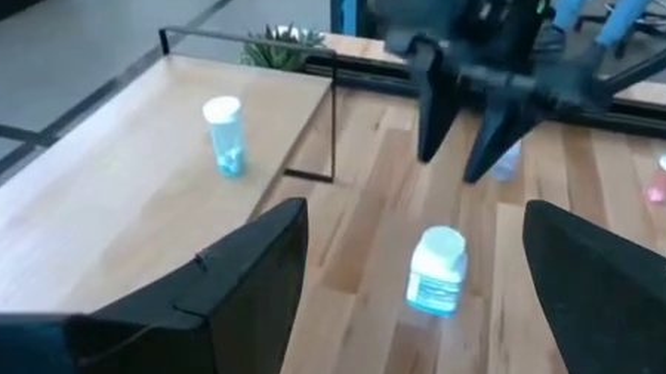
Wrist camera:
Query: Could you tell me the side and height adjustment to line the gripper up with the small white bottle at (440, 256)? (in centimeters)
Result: Shift it 4.0 centimeters right and 18.2 centimeters down.
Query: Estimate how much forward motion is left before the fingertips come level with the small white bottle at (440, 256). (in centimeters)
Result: Something like 26.1 centimeters.
